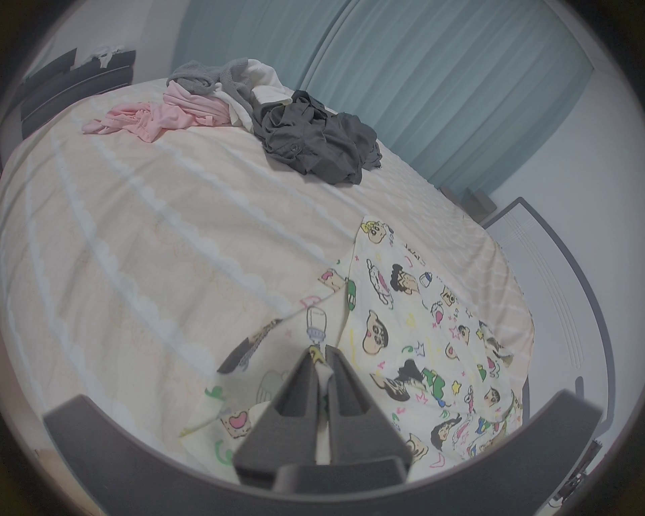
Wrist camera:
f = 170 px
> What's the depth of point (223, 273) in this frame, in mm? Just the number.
144
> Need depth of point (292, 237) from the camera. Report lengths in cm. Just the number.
20.2
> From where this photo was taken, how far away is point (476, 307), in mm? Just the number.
339
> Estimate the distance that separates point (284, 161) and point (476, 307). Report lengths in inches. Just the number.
21.6
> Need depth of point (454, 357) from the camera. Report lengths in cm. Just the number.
21.1
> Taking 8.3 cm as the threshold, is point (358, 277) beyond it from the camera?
yes
